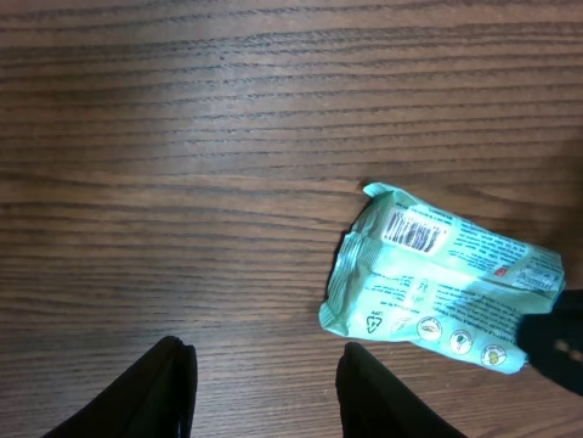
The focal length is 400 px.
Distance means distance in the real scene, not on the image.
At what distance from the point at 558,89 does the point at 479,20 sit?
0.07 m

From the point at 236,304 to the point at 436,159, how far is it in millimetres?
127

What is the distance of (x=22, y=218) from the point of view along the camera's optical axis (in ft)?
0.50

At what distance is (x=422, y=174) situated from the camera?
0.21 meters

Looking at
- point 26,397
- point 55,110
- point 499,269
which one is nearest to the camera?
point 55,110

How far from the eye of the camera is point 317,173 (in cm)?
19.1

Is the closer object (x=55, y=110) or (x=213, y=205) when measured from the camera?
(x=55, y=110)

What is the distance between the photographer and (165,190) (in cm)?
17.0

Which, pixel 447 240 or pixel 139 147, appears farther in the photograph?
pixel 447 240

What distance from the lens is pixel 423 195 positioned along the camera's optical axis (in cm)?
21.3

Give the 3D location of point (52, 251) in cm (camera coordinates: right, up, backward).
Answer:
(-10.2, -1.4, -16.0)

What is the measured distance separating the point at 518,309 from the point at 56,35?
0.818 ft

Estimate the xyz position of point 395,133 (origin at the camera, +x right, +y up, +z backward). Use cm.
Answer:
(5.1, 4.2, -19.9)

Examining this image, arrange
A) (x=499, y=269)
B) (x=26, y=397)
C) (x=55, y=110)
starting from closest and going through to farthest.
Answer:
(x=55, y=110)
(x=26, y=397)
(x=499, y=269)

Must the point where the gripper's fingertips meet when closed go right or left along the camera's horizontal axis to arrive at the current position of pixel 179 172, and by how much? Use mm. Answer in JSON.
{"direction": "left", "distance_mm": 41}

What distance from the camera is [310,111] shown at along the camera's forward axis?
0.598ft

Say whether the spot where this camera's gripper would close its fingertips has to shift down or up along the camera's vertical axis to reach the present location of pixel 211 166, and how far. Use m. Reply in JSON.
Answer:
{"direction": "up", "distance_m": 0.057}

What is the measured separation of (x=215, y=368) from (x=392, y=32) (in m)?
0.18

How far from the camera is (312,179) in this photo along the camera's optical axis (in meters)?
0.19

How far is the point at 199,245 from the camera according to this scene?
18.1 cm

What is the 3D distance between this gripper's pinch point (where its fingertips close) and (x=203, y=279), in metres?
0.10

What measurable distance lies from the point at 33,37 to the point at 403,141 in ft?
0.55

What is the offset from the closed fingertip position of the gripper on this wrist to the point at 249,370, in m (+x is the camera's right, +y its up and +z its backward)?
(-0.014, -0.045, -0.110)

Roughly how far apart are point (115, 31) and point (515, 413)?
0.33 m

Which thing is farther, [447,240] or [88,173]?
[447,240]

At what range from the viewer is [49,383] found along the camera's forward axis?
173 millimetres

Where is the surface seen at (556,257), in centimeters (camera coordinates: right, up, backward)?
(13.7, -2.0, -21.3)
